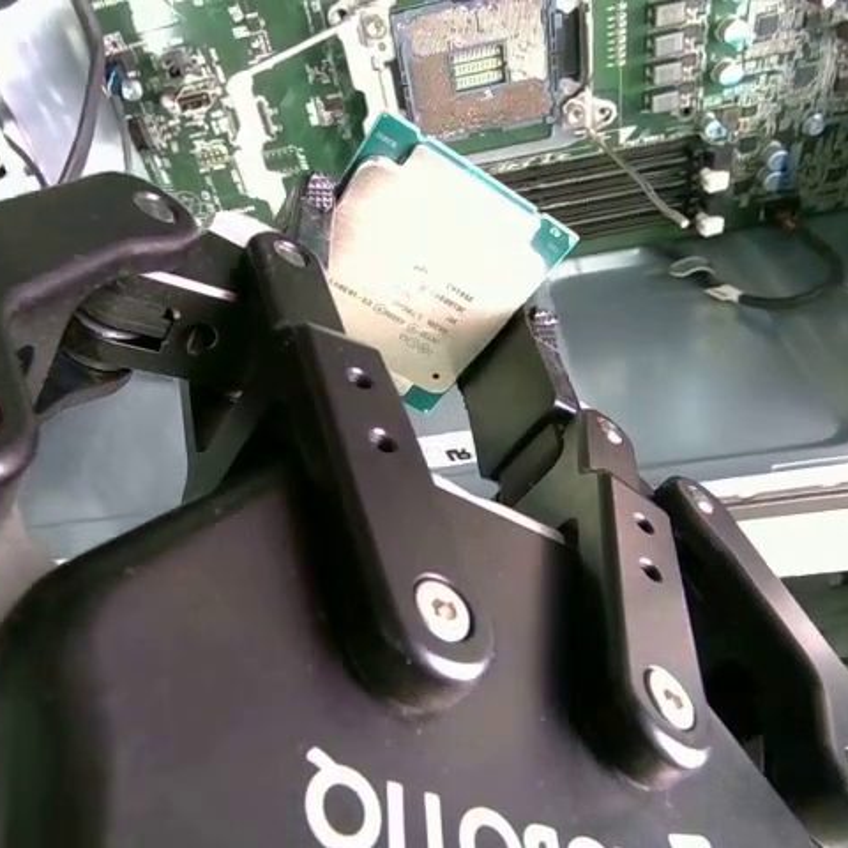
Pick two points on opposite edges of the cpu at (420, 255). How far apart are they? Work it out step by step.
Actual span ≈ 4.7 cm
Endpoints: (339, 184), (502, 328)
Apparent span = √((502 − 339)² + (328 − 184)²) = 217 px
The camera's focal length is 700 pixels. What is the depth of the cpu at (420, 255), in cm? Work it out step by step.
Depth = focal length × actual span / apparent span = 700 × 4.7 / 217 = 15.2 cm
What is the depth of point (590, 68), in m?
0.258
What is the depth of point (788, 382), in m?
0.248
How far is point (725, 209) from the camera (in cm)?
28.8
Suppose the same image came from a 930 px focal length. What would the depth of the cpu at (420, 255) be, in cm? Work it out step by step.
Depth = focal length × actual span / apparent span = 930 × 4.7 / 217 = 20.1 cm
